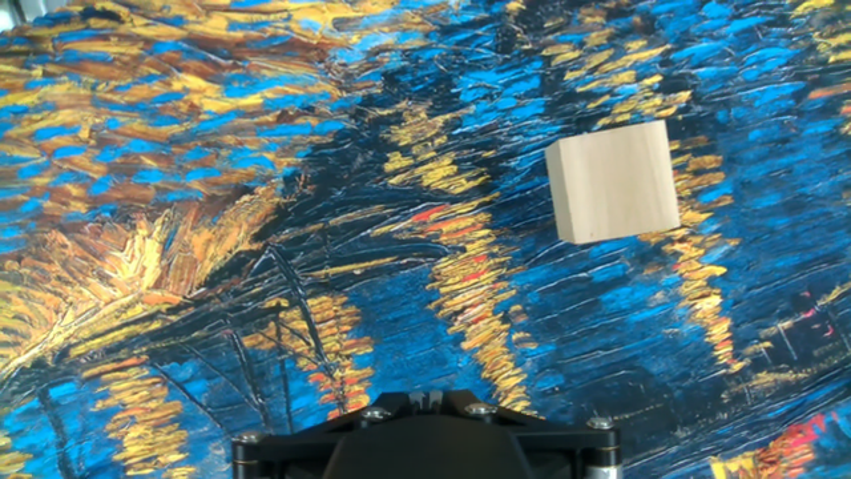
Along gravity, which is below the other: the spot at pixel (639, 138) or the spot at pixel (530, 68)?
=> The spot at pixel (530, 68) is lower.
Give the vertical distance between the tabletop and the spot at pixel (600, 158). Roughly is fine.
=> Its height is 6cm.
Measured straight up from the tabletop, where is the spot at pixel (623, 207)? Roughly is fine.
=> It's 6cm up.
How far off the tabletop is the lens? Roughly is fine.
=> The camera is at 40cm.
